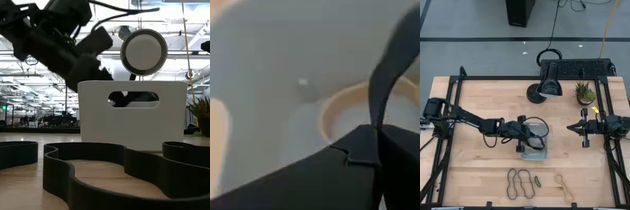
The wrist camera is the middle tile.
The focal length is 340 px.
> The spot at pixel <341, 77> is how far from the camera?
18.1 centimetres
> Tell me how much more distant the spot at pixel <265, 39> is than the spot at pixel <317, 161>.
8.5 centimetres
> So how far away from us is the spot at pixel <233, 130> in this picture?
15.5 centimetres
